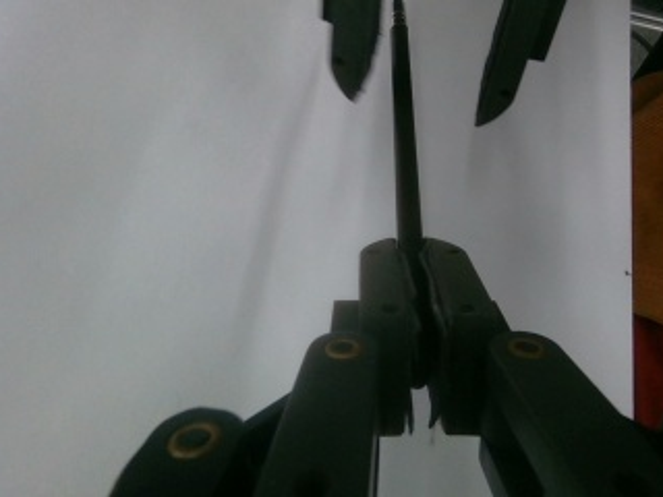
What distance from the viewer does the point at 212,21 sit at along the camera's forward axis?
20.2cm

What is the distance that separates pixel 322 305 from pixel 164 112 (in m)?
0.101

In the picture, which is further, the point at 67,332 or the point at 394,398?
the point at 67,332

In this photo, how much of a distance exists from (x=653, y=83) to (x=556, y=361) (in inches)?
11.48

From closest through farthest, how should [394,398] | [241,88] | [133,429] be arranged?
[394,398] → [133,429] → [241,88]

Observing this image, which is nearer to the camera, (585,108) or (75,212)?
(75,212)

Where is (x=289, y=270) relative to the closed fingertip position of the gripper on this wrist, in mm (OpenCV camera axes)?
(-34, 1, 57)

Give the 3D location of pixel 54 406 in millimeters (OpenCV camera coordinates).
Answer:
(-88, 51, 151)

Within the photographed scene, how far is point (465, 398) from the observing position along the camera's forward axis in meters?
0.077

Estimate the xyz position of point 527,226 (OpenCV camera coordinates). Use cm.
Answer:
(8.1, -0.9, 18.0)

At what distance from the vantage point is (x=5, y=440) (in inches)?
5.79

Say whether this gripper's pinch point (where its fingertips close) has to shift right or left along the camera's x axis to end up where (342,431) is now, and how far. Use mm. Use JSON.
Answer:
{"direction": "left", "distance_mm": 17}

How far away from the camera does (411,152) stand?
0.123 meters

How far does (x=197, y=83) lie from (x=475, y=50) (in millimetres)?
127

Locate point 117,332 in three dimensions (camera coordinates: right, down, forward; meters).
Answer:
(-0.073, 0.029, 0.159)

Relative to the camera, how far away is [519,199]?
7.23 inches

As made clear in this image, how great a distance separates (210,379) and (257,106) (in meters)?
0.110

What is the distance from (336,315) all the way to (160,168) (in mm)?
120

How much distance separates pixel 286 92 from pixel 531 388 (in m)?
0.165

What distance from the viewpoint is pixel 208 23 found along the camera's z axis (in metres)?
0.201

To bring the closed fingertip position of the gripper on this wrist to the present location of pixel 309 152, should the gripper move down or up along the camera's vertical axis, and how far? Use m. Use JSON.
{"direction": "up", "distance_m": 0.047}

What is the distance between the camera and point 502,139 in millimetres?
192

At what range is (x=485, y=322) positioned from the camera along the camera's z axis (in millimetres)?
75

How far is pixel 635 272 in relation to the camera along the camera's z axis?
0.224 m

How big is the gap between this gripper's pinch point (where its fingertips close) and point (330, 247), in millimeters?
64

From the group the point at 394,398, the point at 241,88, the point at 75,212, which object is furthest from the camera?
the point at 241,88

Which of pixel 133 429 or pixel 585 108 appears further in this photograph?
pixel 585 108
